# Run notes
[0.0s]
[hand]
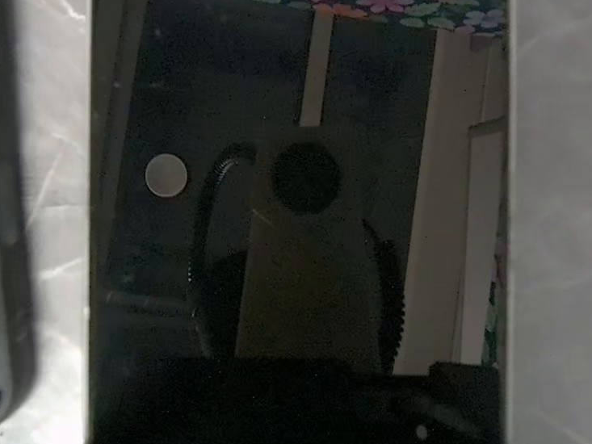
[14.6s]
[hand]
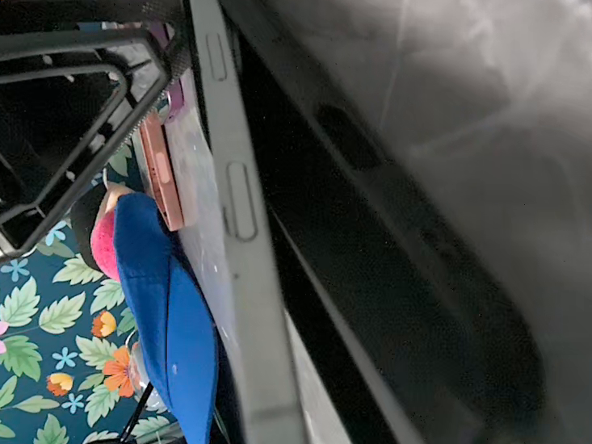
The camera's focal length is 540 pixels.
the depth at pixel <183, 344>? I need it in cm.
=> about 40.5 centimetres
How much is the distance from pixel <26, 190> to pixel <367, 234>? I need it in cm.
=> about 12.4 centimetres
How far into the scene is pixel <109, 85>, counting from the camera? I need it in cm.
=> about 16.2 centimetres
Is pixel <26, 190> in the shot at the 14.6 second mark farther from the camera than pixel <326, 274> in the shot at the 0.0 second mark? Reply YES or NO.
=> YES
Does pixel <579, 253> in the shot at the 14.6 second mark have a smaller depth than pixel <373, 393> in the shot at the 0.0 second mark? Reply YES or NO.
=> YES
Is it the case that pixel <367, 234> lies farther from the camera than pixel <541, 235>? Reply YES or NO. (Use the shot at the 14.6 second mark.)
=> YES
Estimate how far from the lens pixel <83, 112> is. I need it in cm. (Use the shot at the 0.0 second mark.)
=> about 13.1 centimetres
